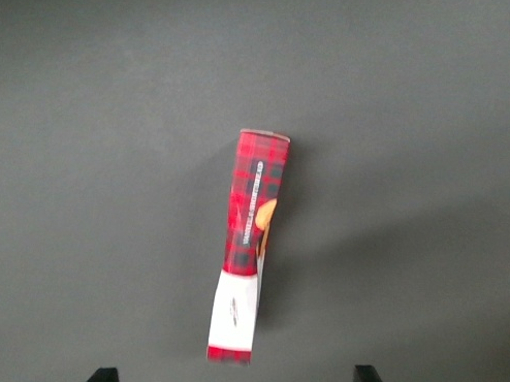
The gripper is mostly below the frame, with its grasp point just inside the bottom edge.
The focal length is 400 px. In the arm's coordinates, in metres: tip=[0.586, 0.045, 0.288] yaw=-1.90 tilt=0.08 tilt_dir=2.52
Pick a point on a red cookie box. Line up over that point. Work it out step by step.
Red cookie box: at (248, 251)
Going straight down, the gripper lands at: (251, 253)
Error right in the image ≈ -0.003 m
Error up in the image ≈ 0.002 m
Image right, in the arm's axes = (cos(yaw), sin(yaw)) = (cos(-1.90), sin(-1.90)) = (-0.323, -0.946)
Image up, in the arm's axes = (-sin(yaw), cos(yaw)) = (0.946, -0.323)
Move = error right × image right + error up × image up = -0.003 × (-0.323, -0.946) + 0.002 × (0.946, -0.323) = (0.003, 0.002) m
Target = tip + move = (0.586, 0.045) + (0.003, 0.002) = (0.589, 0.047) m
Length of the move = √(0.003² + 0.002²) = 0.004 m
Lined up before the move (within 0.02 m)? 0.004 < 0.02, so yes
